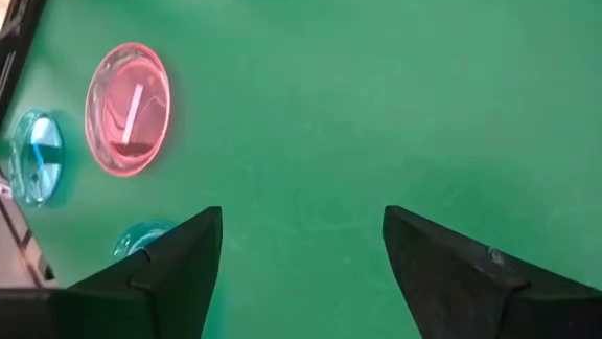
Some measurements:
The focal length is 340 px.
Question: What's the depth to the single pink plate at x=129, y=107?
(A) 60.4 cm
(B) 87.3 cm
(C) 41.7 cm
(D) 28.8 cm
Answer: C

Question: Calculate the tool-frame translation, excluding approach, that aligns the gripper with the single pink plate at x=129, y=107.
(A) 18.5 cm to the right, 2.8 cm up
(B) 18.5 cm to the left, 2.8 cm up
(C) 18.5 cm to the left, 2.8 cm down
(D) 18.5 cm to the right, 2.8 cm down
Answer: C

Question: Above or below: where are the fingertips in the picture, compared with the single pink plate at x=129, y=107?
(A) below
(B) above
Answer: A

